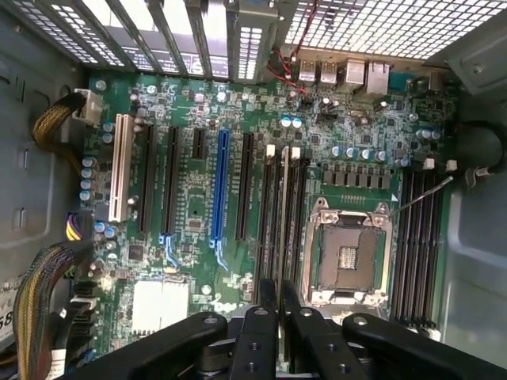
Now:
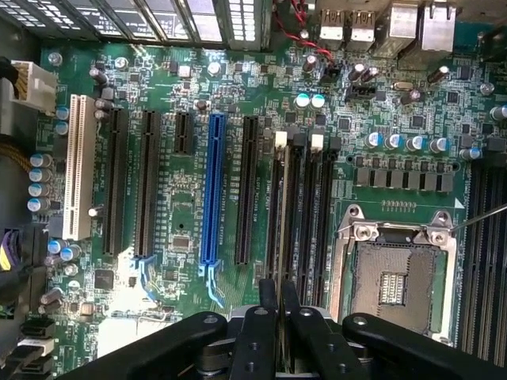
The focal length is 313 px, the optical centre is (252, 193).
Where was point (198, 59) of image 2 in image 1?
[209, 89]
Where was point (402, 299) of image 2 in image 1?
[355, 265]
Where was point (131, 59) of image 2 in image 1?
[159, 87]
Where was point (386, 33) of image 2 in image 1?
[344, 79]
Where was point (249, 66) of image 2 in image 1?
[247, 95]
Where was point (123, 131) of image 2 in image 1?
[154, 141]
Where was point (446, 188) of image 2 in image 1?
[385, 186]
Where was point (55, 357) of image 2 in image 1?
[97, 311]
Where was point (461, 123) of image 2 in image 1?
[396, 141]
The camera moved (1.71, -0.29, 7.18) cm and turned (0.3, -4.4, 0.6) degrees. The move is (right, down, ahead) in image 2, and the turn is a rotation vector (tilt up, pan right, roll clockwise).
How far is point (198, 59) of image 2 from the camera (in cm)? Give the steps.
Same point in image 1: (209, 89)
Lens distortion: small
With the camera's turn undone = (209, 89) rotated by (-0.3, 4.4, -0.6) degrees = (232, 92)
Shift in x = 232 - 198 = 34 px
Pixels from centre = 232 - 252 = -20 px
Depth = (focal length * move right - pixels from centre * move ahead) / shift = (313 * 1.71 - (-20) * 7.18) / 34 = (535.23 - (-143.6)) / 34 = 678.83 / 34 = 20.0 cm
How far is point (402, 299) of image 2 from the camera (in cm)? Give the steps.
Same point in image 1: (355, 265)
Lens distortion: small
With the camera's turn undone = (355, 265) rotated by (-0.3, 4.4, -0.6) degrees = (383, 268)
Shift in y = 268 - 299 = -31 px
Pixels from centre = 268 - 193 = 75 px
Depth = (focal length * move down - pixels from centre * move ahead) / shift = (313 * (-0.29) - 75 * 7.18) / (-31) = (-90.77 - 538.5) / (-31) = -629.27 / (-31) = 20.3 cm
